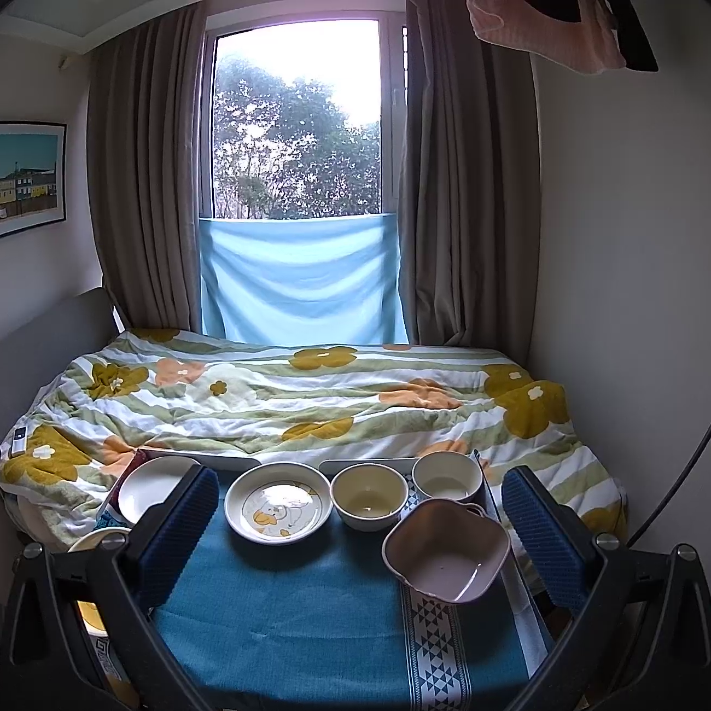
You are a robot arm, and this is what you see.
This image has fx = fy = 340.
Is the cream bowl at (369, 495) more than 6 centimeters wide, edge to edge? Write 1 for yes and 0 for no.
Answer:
1
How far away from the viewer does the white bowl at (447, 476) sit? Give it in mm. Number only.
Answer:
544
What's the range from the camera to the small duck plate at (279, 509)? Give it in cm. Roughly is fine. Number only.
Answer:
48
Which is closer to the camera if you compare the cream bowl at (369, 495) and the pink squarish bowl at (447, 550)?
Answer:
pink squarish bowl
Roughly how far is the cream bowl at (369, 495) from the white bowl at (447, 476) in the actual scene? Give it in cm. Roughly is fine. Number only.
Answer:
14
